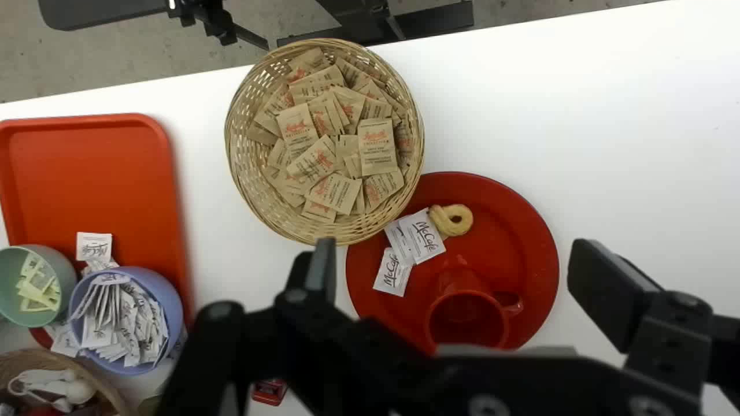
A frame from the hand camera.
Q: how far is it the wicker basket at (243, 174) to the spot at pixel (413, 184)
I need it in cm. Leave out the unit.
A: 19.1
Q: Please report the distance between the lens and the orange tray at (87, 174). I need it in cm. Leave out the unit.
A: 59.7
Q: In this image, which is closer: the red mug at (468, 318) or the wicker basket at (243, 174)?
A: wicker basket
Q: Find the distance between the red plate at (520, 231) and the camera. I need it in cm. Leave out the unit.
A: 50.3
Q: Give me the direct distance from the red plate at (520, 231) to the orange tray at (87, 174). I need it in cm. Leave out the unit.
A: 58.8
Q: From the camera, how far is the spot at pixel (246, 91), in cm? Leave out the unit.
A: 46.3
